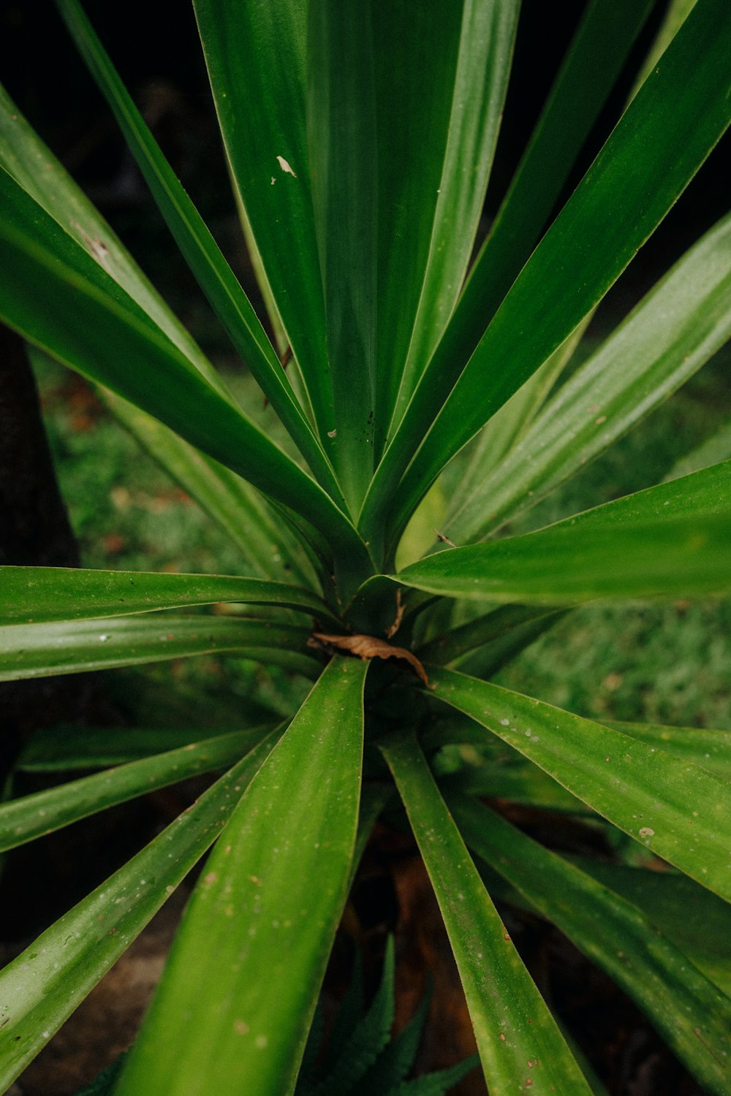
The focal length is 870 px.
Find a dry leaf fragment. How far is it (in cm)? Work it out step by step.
Pixel: (373, 650)
Endpoints: (313, 633), (425, 671)
Size in pixels = sqrt((425 - 313)^2 + (671 - 633)^2) = 118 px
Physical size ≈ 8.0 cm
Depth = focal length * physical size / size in pixels = 870 * 8.0 / 118 = 59.0 cm
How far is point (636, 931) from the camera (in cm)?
57.9
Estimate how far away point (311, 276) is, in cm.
58.2
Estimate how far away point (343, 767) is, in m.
0.490
